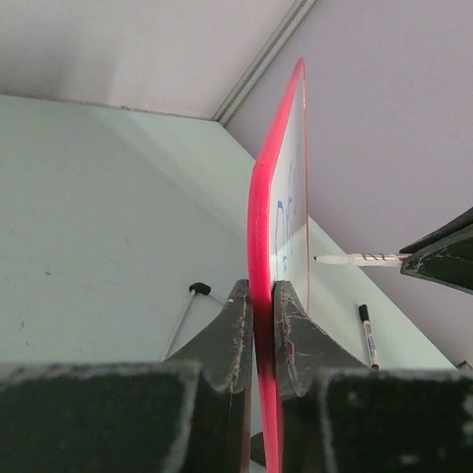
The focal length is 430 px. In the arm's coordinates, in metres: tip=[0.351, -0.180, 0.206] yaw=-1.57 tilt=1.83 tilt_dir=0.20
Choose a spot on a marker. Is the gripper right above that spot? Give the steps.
Marker: pixel (354, 260)
Spot straight below the gripper: below the picture
Error right in the picture ~ 0.109 m
Error up in the picture ~ 0.159 m
Picture right, in the arm's axes = (cos(yaw), sin(yaw)) = (cos(-1.57), sin(-1.57)) = (0.001, -1.000)
Picture up, in the arm's axes = (-sin(yaw), cos(yaw)) = (1.000, 0.001)
Move = error right * picture right + error up * picture up = 0.109 * (0.001, -1.000) + 0.159 * (1.000, 0.001) = (0.159, -0.109) m
New position = tip + move = (0.351, -0.180) + (0.159, -0.109) = (0.510, -0.289) m
Length of the move = sqrt(0.159**2 + (-0.109)**2) = 0.193 m
Lined up (within 0.02 m)? 0.193 >= 0.02, so no
